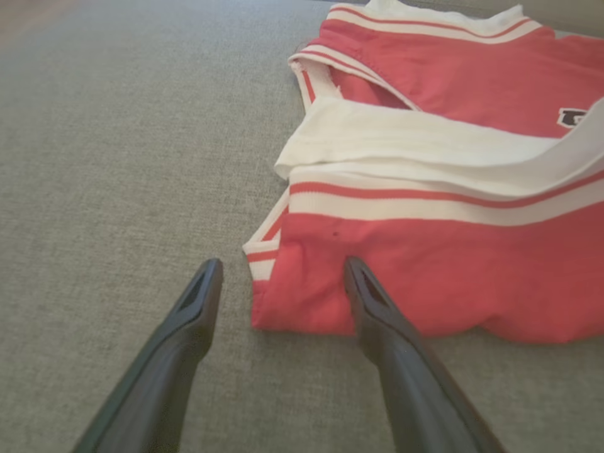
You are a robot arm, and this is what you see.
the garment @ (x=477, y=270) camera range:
10.8 centimetres
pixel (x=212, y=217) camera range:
13.1 centimetres
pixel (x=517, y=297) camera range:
10.6 centimetres
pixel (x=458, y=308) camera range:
10.2 centimetres
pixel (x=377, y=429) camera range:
9.5 centimetres
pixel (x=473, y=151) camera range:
12.9 centimetres
